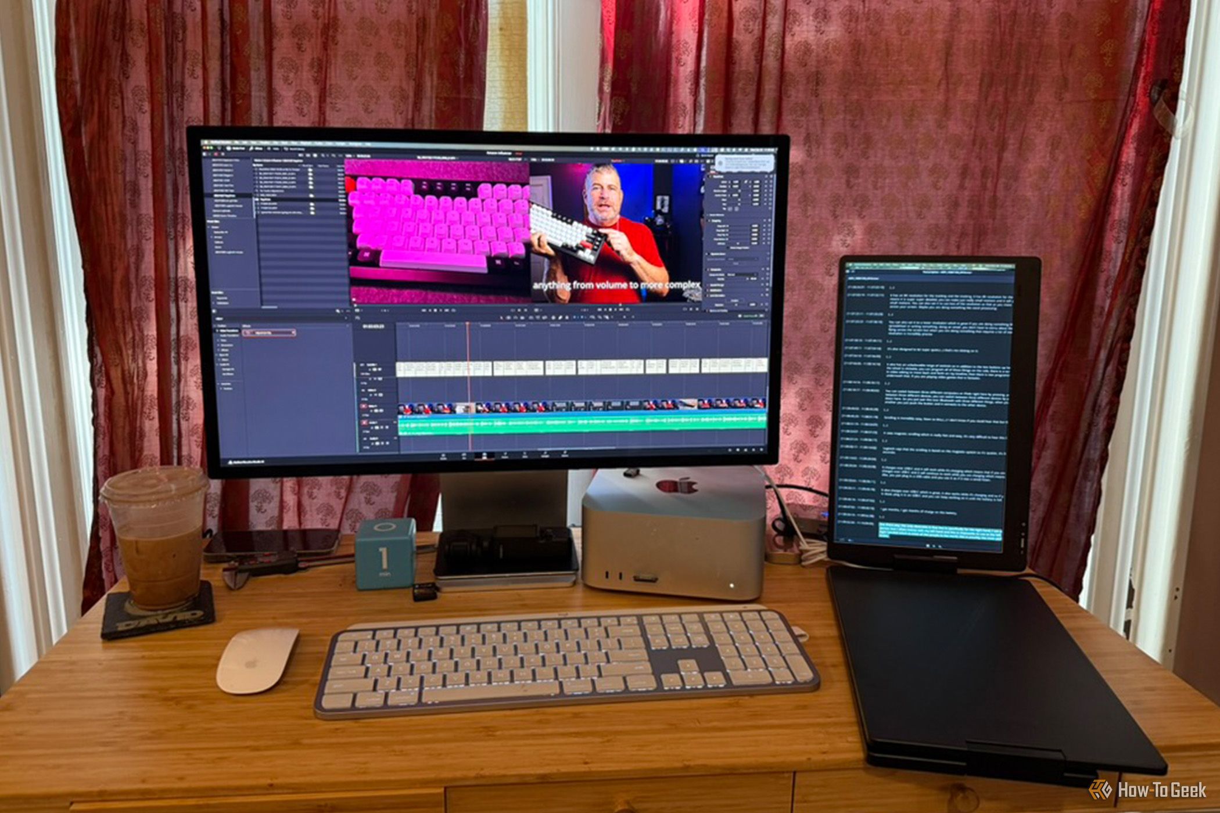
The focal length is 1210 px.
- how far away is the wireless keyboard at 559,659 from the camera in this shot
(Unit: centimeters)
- 104.3 cm or so.
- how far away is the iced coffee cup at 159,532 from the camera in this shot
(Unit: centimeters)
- 114.8 cm or so.
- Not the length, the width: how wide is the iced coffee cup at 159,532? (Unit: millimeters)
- About 83 mm across.
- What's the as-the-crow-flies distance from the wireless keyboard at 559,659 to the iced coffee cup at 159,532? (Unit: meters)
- 0.411 m or so.
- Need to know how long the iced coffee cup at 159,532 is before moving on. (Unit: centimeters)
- About 13.5 cm, I think.
